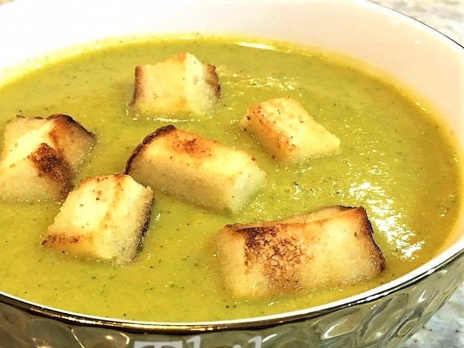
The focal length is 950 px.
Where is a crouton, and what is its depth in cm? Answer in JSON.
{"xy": [299, 252], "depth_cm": 18.4}
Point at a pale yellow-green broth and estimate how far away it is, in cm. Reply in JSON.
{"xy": [183, 231], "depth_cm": 20.2}
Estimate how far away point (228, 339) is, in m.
0.156
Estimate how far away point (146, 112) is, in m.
0.240
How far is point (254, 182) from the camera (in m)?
0.209
